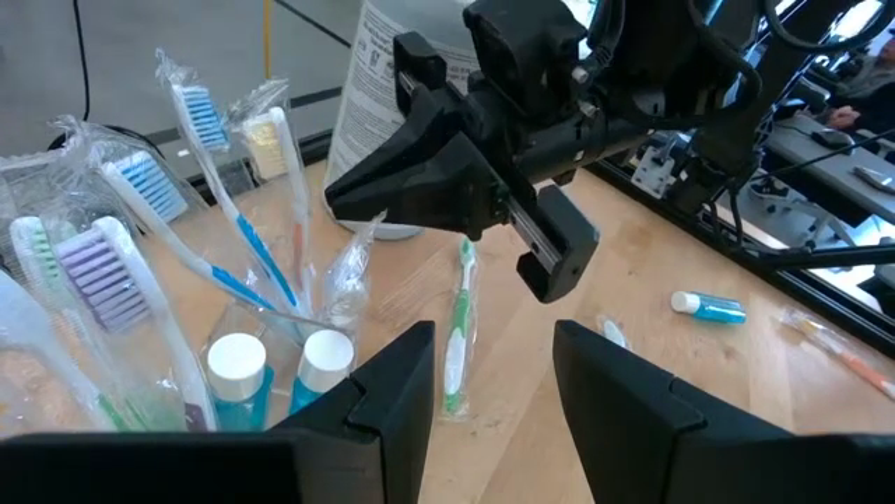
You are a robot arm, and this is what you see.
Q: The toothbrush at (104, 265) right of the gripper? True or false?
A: false
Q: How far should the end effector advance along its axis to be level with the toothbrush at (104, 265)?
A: 0.009 m
